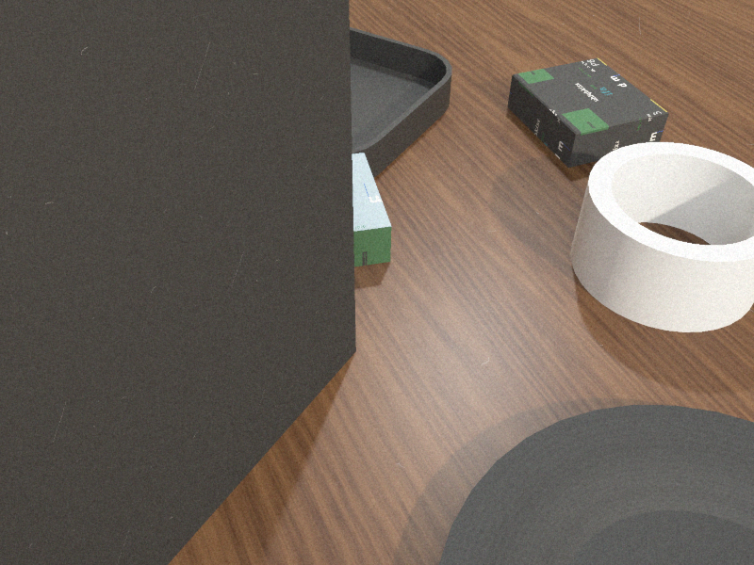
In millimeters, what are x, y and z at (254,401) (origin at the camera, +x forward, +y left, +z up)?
(285, 48, -47)

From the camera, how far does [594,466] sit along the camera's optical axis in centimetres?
29.6

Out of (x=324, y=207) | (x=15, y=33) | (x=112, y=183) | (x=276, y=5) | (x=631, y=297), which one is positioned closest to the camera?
(x=15, y=33)

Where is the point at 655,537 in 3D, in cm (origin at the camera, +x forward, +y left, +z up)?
(28.2, -10.8, -9.9)

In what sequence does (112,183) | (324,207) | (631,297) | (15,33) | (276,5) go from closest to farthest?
(15,33), (112,183), (276,5), (324,207), (631,297)

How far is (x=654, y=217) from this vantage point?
16.71 inches

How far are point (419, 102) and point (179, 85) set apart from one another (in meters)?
0.31

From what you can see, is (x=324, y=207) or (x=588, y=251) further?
(x=588, y=251)

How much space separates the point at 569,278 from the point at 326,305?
0.15 meters

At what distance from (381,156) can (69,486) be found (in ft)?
0.97

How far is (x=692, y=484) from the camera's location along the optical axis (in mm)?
294

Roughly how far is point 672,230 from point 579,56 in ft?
0.70

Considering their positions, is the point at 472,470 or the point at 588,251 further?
the point at 588,251

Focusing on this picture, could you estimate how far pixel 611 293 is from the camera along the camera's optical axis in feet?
1.21

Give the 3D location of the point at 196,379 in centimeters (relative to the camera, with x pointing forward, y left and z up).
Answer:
(24.4, 6.1, -3.2)

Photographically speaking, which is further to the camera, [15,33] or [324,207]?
[324,207]

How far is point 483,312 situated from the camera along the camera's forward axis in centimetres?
37.4

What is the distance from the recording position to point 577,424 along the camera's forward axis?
1.001ft

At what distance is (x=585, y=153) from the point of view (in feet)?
1.52

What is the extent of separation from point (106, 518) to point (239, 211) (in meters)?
0.11

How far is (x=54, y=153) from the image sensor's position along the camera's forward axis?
0.16 meters

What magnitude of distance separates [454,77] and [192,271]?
383mm

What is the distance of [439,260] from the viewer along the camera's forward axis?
402 millimetres
